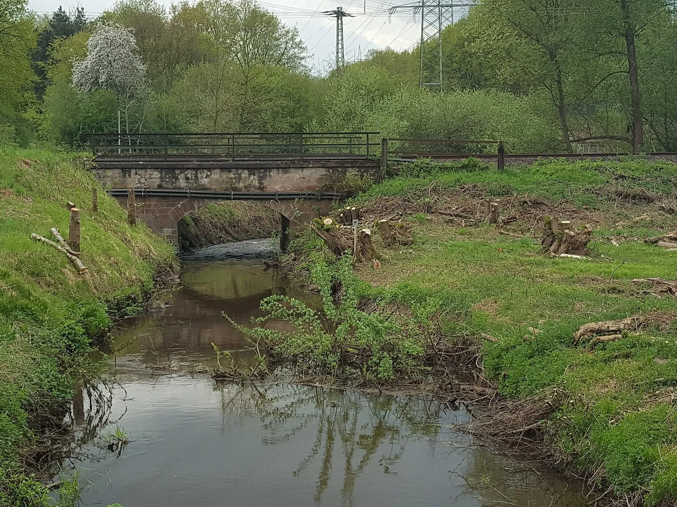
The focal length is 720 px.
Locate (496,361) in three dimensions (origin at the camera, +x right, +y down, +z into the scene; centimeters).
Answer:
(214, 147, 976)

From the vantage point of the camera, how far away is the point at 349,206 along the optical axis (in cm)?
2344

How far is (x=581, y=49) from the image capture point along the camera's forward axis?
29.0 meters

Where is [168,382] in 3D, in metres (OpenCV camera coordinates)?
(-2.59, 1.97, 11.04)

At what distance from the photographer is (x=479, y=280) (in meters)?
13.1

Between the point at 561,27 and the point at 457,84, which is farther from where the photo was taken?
the point at 457,84

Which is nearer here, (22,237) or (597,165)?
(22,237)

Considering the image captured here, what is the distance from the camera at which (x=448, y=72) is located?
50.5 metres

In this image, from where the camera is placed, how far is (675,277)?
12118 millimetres

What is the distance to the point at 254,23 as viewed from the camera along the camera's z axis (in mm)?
45687

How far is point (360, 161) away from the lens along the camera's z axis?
1001 inches

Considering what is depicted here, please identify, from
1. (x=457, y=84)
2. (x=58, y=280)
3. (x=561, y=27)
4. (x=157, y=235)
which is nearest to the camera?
(x=58, y=280)

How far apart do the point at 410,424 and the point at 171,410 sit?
10.6 feet

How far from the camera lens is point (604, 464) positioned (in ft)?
22.7

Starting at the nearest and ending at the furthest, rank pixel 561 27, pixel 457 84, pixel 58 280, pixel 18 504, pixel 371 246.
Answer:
1. pixel 18 504
2. pixel 58 280
3. pixel 371 246
4. pixel 561 27
5. pixel 457 84

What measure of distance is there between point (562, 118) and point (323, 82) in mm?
18158

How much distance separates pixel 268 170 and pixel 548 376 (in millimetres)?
17851

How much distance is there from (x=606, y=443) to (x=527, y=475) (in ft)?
3.35

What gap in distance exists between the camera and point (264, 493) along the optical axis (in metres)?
7.45

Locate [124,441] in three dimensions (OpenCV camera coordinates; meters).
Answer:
(-2.55, 2.24, 8.66)

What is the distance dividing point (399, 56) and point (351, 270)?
52.2m

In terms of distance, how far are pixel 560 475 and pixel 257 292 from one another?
42.1ft

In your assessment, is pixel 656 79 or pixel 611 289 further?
pixel 656 79
